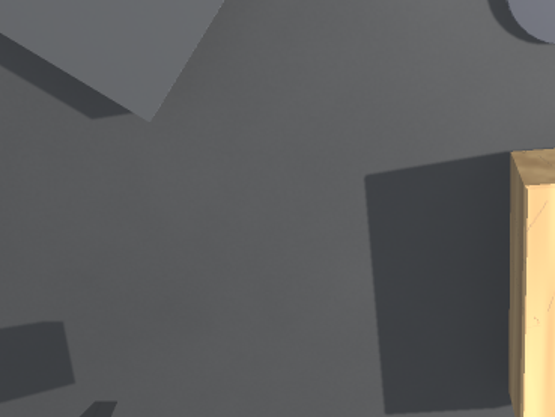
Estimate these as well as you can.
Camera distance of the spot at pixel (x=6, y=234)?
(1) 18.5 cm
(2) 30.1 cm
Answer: 1
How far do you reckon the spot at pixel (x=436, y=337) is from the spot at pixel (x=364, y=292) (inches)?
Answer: 0.8 in
